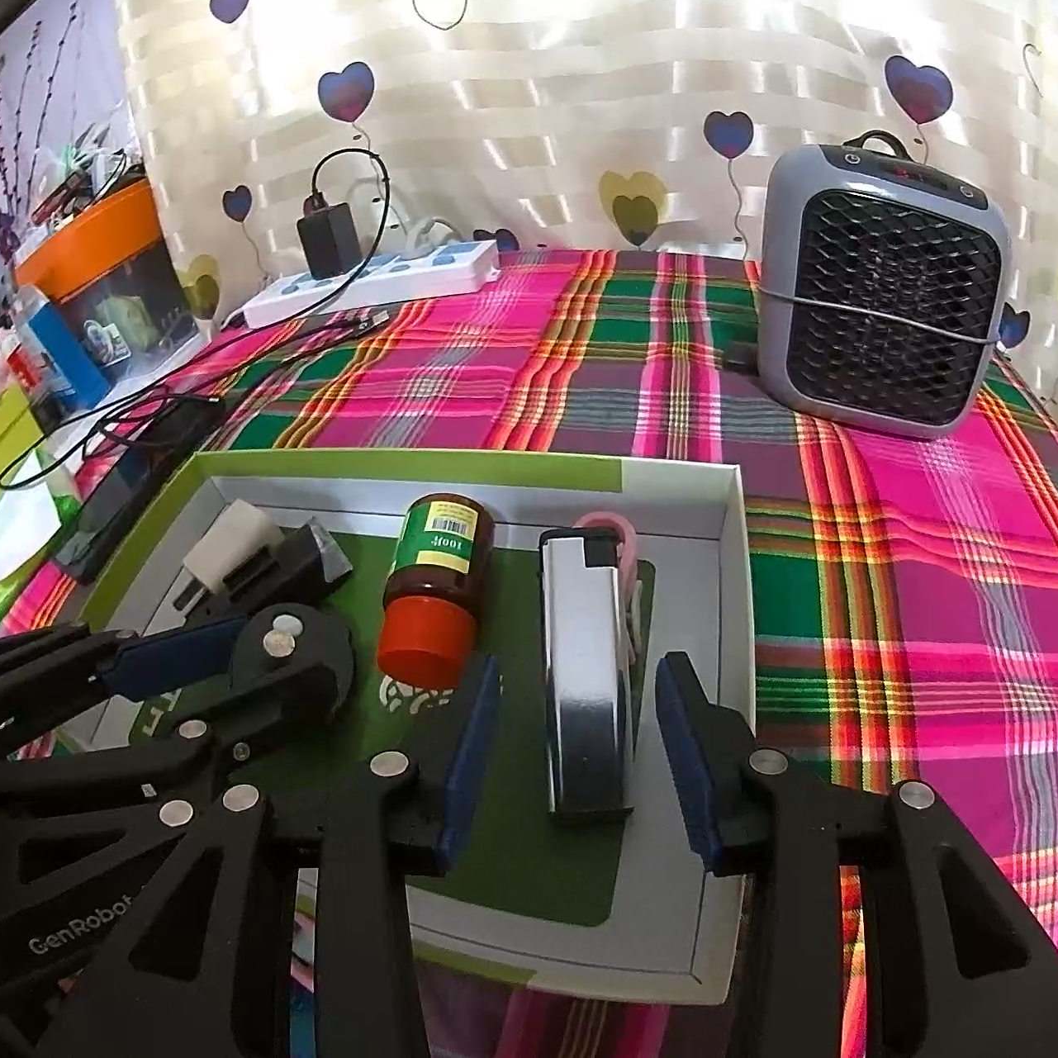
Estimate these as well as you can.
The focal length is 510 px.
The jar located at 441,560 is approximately 0.028 m in width.
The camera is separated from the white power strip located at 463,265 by 0.349 m.
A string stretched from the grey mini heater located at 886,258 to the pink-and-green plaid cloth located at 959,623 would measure 0.144 m.
